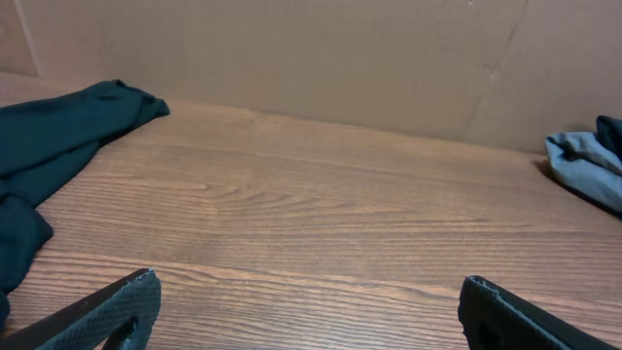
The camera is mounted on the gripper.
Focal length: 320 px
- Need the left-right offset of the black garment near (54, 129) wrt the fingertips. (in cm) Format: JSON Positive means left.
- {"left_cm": 31.3}
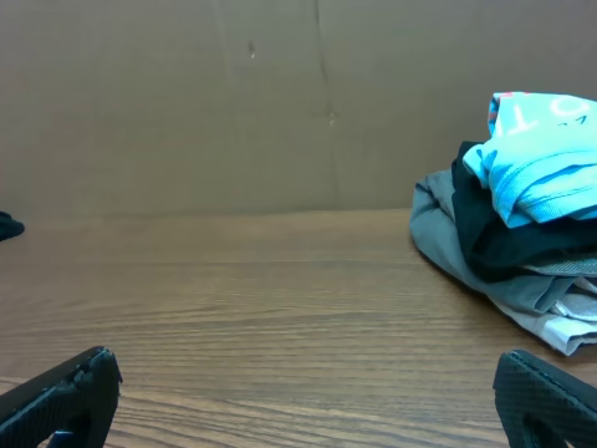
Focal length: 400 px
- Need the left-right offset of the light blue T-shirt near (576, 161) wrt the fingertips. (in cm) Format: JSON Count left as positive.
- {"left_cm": -21.5}
